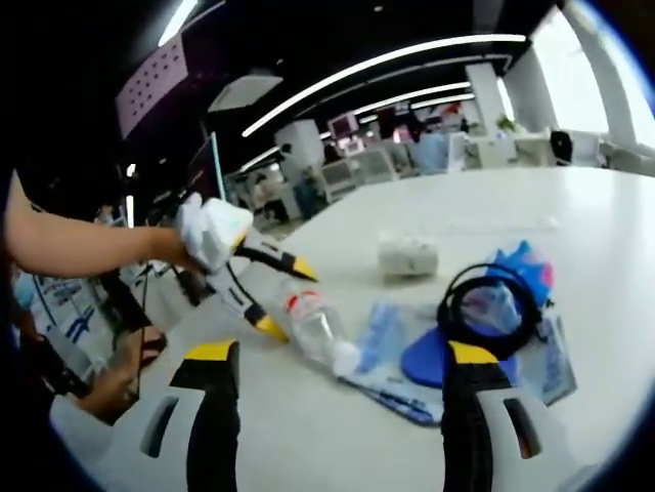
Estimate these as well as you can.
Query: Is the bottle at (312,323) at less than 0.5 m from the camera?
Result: Yes.
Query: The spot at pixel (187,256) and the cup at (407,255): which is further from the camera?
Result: cup at (407,255)
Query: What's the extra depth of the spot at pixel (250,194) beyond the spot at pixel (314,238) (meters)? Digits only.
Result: 3.989
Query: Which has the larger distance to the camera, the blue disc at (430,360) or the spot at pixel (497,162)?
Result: spot at pixel (497,162)
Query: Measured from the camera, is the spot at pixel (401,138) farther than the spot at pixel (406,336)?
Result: Yes.
